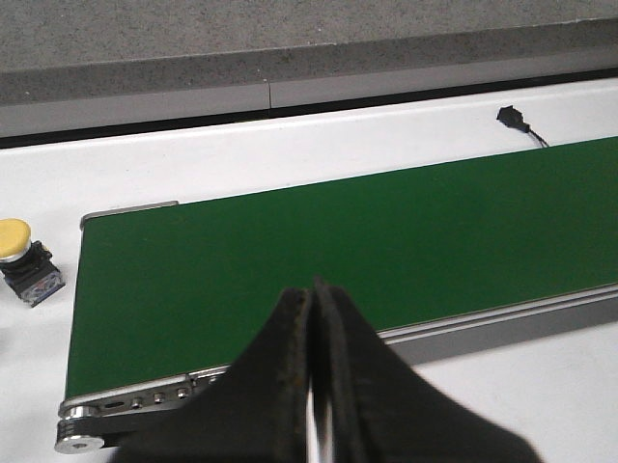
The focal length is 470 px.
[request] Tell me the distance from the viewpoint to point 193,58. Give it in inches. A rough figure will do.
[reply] 20 in.
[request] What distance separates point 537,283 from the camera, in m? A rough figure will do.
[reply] 0.35 m.
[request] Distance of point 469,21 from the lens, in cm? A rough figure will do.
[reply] 55 cm.
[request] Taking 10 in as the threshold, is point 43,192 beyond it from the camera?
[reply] Yes.
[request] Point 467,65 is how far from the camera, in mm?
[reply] 595 mm.
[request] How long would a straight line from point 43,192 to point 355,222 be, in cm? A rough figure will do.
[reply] 34 cm.
